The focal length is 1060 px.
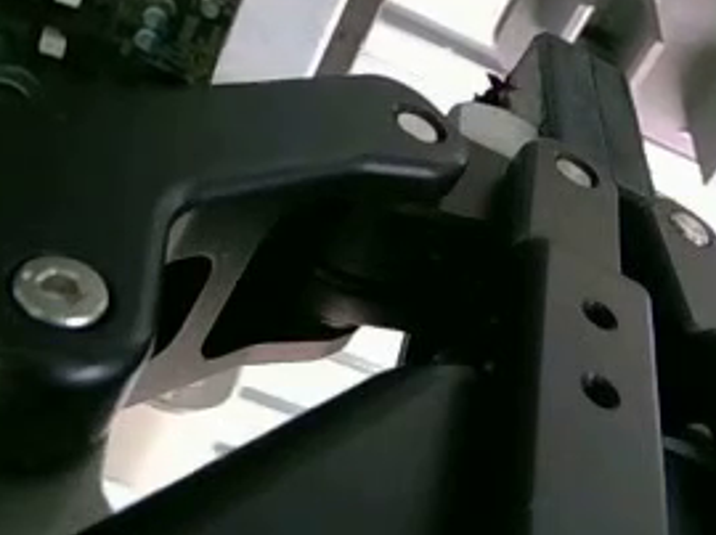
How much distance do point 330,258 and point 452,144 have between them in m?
0.02

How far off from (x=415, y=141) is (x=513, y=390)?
0.04 meters

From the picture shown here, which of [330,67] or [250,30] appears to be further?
[330,67]

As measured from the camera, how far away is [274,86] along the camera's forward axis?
0.359 feet

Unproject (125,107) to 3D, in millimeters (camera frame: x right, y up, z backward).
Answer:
(-21, 15, -97)

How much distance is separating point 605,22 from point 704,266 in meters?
0.25

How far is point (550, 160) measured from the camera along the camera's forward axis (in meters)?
0.12

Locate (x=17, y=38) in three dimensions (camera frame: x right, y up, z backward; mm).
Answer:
(-115, 78, -366)

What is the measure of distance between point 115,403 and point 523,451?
1.13 inches

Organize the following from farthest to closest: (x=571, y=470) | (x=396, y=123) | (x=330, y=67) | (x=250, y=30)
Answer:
(x=330, y=67), (x=250, y=30), (x=396, y=123), (x=571, y=470)

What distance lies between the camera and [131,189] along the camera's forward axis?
8.8 cm

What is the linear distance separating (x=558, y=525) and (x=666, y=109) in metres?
0.33

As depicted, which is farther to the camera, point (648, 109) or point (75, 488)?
point (648, 109)

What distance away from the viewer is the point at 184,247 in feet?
0.31

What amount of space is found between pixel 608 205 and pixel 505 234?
15 millimetres

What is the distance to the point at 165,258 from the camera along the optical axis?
0.09m

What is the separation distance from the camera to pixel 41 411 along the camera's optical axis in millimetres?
73

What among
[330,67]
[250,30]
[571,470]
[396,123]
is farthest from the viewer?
[330,67]

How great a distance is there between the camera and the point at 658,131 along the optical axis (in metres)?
0.38

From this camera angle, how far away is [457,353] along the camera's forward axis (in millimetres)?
111

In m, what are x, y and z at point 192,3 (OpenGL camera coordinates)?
(-0.055, 0.088, -0.354)

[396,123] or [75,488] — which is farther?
[396,123]

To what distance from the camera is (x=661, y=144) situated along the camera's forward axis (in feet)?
1.26
